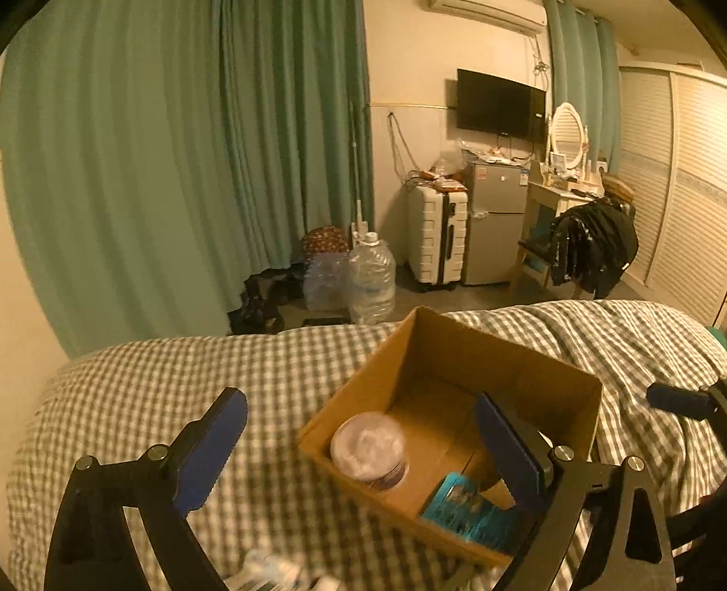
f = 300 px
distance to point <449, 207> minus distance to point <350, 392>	1.25 m.
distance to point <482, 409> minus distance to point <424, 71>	-1.36 m.
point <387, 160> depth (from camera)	1.76 m.
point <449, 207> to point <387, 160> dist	0.57 m.
